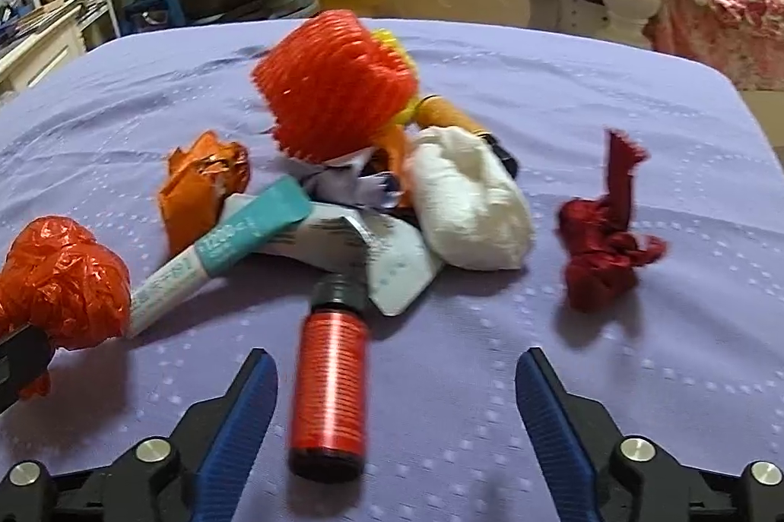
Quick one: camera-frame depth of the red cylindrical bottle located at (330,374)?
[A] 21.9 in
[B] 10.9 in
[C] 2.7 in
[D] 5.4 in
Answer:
[D]
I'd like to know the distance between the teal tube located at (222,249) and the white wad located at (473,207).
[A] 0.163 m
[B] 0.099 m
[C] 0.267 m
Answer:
[B]
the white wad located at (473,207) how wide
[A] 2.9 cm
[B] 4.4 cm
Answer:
[B]
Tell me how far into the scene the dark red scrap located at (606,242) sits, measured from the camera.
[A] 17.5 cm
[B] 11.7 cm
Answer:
[A]
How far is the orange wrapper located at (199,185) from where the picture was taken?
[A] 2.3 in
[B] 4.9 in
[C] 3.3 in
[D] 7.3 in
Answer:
[D]
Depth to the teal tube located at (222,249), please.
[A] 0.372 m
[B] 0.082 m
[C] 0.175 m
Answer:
[C]
